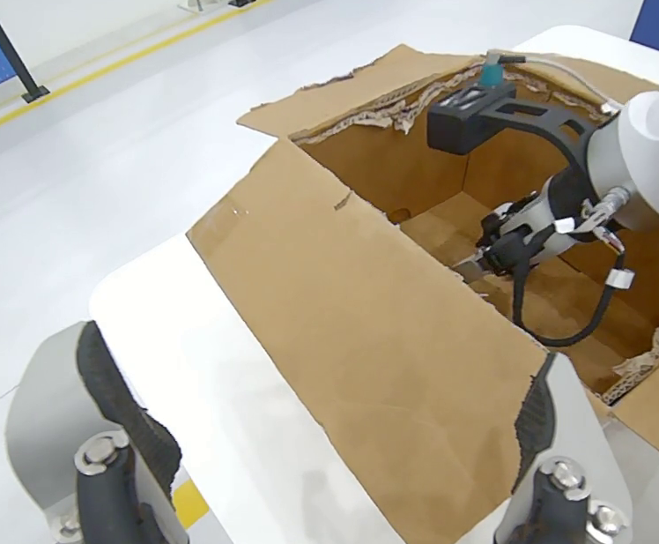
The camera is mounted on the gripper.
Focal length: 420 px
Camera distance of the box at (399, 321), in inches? 9.5 in
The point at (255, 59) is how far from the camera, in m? 2.333 m
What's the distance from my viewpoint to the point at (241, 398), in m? 0.375 m
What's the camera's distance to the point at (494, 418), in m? 0.192 m
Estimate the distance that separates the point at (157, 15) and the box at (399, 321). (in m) 3.156 m
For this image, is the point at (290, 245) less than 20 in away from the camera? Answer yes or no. yes
